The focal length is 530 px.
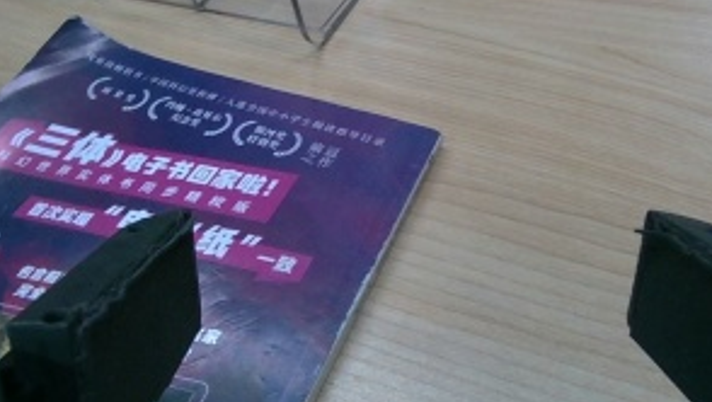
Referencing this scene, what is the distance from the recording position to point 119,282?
0.234 ft

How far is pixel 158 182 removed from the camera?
198 millimetres

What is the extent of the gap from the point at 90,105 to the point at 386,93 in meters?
0.128

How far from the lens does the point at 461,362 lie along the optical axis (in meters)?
0.155

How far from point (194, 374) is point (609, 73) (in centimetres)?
20.0

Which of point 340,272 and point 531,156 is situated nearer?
point 340,272

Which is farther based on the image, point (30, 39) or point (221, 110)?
point (30, 39)

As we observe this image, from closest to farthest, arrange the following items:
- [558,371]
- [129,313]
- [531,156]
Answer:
[129,313]
[558,371]
[531,156]

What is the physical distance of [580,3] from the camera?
0.844ft

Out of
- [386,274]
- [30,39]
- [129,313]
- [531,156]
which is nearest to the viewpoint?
[129,313]

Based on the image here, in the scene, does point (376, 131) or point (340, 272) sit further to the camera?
point (376, 131)

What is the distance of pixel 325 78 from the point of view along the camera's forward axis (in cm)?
24.1

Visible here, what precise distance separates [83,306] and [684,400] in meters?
0.151

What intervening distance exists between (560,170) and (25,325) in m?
0.178

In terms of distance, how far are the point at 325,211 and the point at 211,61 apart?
0.121 m

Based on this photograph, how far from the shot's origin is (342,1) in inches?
10.98

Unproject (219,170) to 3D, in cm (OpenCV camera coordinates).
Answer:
(-5.1, -1.1, 19.9)

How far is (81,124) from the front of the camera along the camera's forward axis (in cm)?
22.3

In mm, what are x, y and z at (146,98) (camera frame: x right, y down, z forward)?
(-91, -45, 231)

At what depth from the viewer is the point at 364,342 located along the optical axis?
0.161 meters

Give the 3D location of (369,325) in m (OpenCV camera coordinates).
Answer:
(0.004, 0.039, 0.165)

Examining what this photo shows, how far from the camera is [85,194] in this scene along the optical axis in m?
0.198

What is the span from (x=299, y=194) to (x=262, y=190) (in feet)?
0.045
